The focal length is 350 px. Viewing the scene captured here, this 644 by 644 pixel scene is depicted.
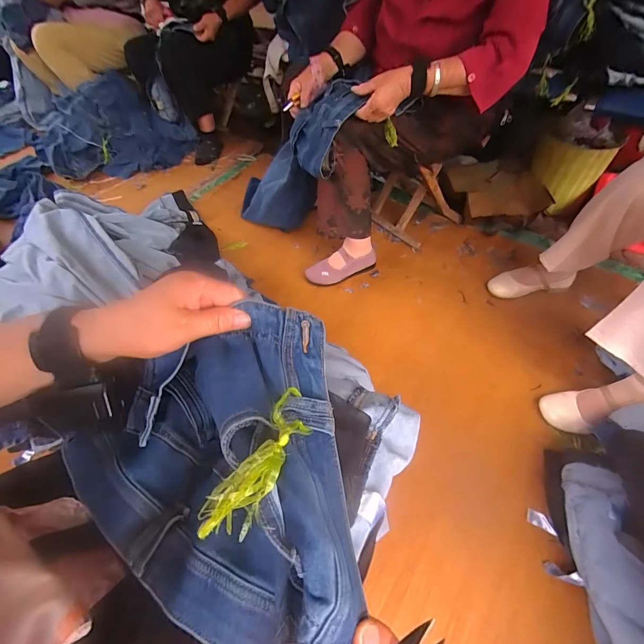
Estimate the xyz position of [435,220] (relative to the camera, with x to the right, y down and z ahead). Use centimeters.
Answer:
(40.1, -35.8, 122.9)

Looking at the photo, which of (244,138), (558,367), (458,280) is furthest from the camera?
(244,138)

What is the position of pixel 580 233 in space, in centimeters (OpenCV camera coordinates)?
(56.9, -19.4, 76.7)

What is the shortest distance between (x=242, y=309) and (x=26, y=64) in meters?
1.836

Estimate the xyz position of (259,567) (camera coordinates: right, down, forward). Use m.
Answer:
(-0.043, 0.170, 0.242)

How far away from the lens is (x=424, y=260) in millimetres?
1107

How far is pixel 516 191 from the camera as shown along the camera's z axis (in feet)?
3.994

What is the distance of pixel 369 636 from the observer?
0.680 ft

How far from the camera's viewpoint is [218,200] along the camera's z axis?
146.0cm

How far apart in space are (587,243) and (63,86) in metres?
1.896

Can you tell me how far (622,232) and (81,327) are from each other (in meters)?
0.948

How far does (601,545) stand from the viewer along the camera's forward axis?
21.51 inches

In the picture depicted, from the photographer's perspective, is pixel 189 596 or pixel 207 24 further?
pixel 207 24

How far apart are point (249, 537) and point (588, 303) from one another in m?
1.100

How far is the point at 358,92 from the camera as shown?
2.423 feet

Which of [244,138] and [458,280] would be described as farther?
[244,138]

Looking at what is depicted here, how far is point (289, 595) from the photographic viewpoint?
0.228m

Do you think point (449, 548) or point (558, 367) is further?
point (558, 367)

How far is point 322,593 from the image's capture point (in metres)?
0.196

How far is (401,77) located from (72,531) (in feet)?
2.759

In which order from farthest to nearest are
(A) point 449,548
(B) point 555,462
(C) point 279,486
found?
(B) point 555,462 → (A) point 449,548 → (C) point 279,486

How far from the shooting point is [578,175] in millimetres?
1108

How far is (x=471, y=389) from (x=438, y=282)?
1.132ft
